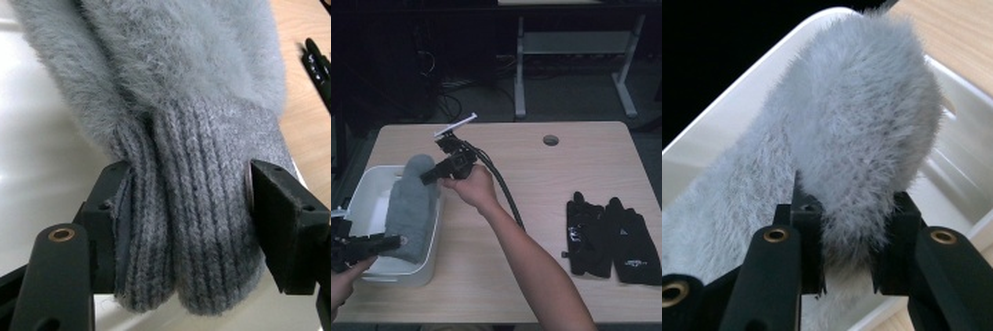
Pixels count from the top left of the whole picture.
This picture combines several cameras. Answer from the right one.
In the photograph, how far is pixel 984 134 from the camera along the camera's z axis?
6.55 inches

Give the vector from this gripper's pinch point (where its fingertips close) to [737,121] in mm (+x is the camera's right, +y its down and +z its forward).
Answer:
(-84, -46, 153)

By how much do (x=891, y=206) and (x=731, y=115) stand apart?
0.21 meters

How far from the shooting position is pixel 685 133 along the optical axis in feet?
0.83

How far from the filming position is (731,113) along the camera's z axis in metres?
0.26

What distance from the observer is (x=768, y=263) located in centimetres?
6.1

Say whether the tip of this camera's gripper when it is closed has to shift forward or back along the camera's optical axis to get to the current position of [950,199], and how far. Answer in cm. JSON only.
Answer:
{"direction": "forward", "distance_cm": 11.1}

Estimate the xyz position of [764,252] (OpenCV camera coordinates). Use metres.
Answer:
(-0.014, 0.019, 0.065)

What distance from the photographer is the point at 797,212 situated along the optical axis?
3.05 inches

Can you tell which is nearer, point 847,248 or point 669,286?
point 669,286

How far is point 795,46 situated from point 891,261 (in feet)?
0.69

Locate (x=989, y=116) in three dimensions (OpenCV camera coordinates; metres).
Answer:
(0.077, -0.023, 0.147)

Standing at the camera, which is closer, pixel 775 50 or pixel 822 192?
pixel 822 192

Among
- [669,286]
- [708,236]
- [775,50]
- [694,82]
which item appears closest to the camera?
[669,286]

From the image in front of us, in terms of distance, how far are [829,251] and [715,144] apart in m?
0.22

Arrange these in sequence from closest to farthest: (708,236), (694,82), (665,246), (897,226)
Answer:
(897,226), (708,236), (665,246), (694,82)

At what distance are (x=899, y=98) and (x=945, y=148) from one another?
6.55 inches

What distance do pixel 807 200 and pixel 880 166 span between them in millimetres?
22

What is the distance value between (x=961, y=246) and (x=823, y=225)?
3.4 centimetres

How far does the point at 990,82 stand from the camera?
251mm

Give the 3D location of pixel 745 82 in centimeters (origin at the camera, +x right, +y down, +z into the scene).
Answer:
(-6.9, -7.0, 24.7)

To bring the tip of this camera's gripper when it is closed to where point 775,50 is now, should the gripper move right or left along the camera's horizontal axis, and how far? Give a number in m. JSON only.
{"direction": "left", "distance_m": 0.045}

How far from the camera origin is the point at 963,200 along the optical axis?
22.0 cm

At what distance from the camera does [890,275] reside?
79mm

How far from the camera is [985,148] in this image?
0.18 meters

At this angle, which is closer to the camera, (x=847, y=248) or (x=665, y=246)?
(x=847, y=248)

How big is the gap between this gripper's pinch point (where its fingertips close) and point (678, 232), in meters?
0.10
